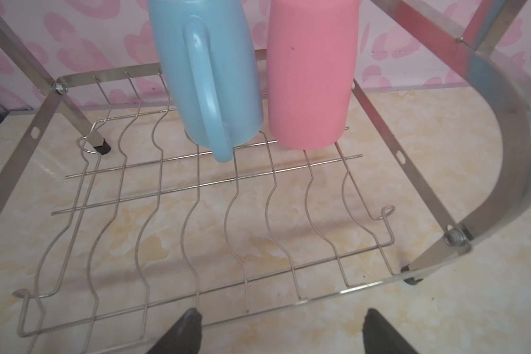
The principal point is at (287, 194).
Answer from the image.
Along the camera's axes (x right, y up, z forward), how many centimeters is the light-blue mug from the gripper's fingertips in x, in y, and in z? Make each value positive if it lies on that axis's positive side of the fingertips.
(-4.9, 14.6, 4.7)
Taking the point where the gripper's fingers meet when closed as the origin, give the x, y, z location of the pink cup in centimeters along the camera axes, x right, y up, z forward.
(2.3, 15.4, 5.0)
